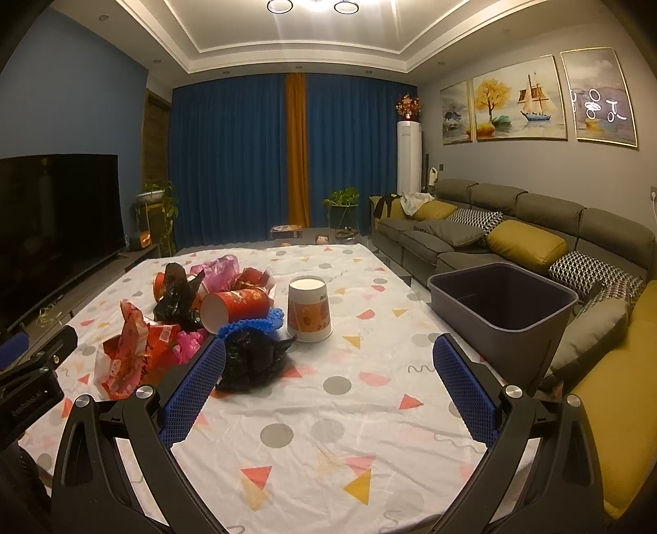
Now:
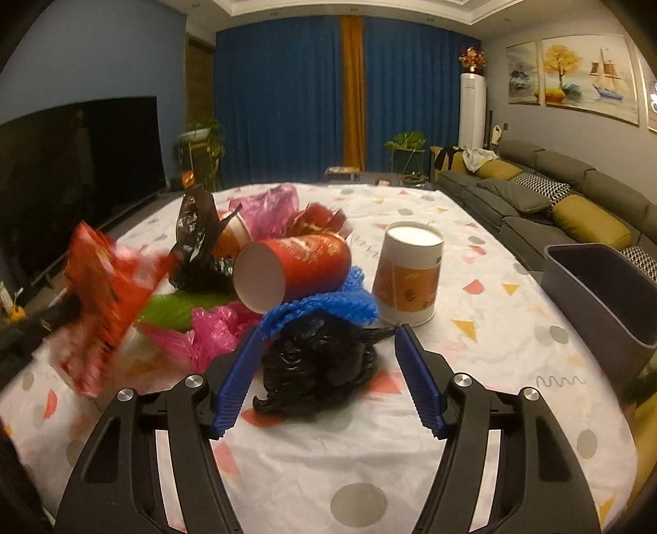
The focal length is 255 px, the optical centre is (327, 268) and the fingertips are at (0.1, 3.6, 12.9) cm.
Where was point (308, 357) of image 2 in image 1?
[242, 352]
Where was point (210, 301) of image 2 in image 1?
[187, 329]
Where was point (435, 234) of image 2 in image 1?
[321, 282]
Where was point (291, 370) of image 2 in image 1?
[233, 358]
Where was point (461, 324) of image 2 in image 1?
[350, 338]
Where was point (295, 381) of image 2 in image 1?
[235, 367]
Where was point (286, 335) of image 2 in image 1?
[229, 340]
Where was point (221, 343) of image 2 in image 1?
[195, 350]
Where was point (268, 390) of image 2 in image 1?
[222, 375]
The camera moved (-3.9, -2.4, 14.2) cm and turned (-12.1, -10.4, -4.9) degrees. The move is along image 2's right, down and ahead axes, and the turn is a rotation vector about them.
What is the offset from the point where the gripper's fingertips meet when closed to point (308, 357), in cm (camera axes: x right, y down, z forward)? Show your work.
In image 1: (242, 352)
Lens distortion: too large to triangulate
Estimated depth ≈ 14.1 cm
Right of the camera ≈ -1.1 cm
Down from the camera ≈ 5.1 cm
Offset = (right, down, depth) - fingertips = (-1.1, 5.1, 14.1) - (0.1, 3.6, 12.9) = (-1.2, 1.5, 1.2) cm
Would closing now pinch that exact spot? maybe
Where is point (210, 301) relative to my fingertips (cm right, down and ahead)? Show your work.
In image 1: (187, 329)
Lens distortion: too large to triangulate
Estimated depth ≈ 21.0 cm
Right of the camera ≈ -10.5 cm
Down from the camera ≈ 3.0 cm
Offset = (right, down, depth) - fingertips = (-10.5, 3.0, 21.0) - (0.1, 3.6, 12.9) = (-10.6, -0.6, 8.1) cm
Would closing now pinch that exact spot? no
